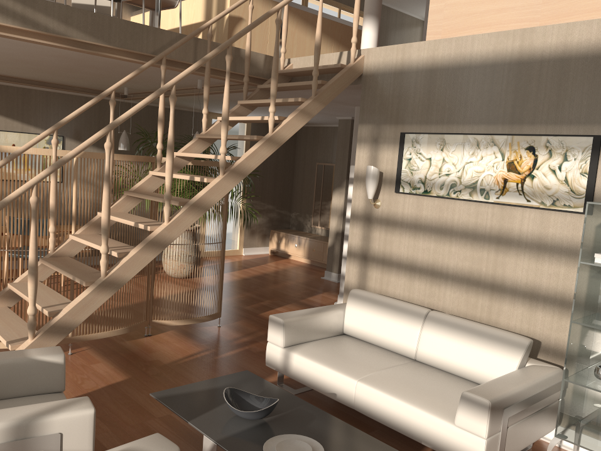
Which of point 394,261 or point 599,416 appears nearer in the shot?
point 599,416

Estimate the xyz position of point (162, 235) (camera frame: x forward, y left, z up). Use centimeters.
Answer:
(372, 92, -7)

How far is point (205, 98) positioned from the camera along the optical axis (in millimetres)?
4886

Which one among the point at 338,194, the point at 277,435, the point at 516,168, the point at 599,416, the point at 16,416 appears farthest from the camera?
the point at 338,194

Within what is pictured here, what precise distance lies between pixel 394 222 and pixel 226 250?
18.1 ft

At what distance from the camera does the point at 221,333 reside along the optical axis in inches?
211

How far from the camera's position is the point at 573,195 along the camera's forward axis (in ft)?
11.5

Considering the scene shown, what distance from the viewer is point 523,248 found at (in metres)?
3.77

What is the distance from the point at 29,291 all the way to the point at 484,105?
3211 millimetres

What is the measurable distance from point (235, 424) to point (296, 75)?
3499mm

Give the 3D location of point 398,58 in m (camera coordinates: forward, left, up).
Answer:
(4.52, -0.80, 1.35)

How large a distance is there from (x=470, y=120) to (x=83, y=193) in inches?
119

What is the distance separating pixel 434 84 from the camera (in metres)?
4.27

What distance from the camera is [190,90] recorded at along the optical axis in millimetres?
6746

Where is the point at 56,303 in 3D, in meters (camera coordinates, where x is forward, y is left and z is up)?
(3.56, 1.55, -0.50)

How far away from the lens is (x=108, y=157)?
3.42 m

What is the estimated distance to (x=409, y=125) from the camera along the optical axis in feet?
14.6

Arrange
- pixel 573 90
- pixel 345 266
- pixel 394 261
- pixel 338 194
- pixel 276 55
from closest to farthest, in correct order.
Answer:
pixel 573 90, pixel 276 55, pixel 394 261, pixel 345 266, pixel 338 194

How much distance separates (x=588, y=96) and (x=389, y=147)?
1.57 metres

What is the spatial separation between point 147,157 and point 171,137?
1246 mm

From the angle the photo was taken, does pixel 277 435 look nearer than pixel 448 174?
Yes

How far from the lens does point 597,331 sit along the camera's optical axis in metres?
3.17

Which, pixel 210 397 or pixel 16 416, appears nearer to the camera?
pixel 16 416
